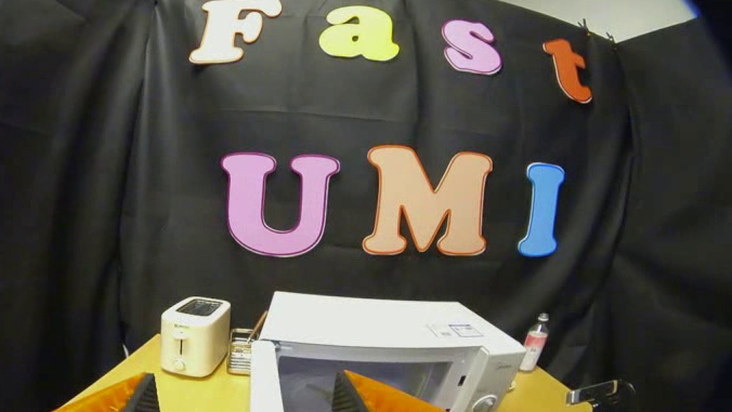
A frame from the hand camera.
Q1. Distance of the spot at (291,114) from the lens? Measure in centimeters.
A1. Roughly 94.9cm.

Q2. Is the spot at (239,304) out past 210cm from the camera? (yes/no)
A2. No

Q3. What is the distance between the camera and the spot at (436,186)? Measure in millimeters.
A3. The camera is 968mm from the spot at (436,186).

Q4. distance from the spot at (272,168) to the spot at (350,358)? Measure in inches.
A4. I'd say 25.7in.

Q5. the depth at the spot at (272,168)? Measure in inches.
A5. About 36.7in.

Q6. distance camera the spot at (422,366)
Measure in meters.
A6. Approximately 0.557m.

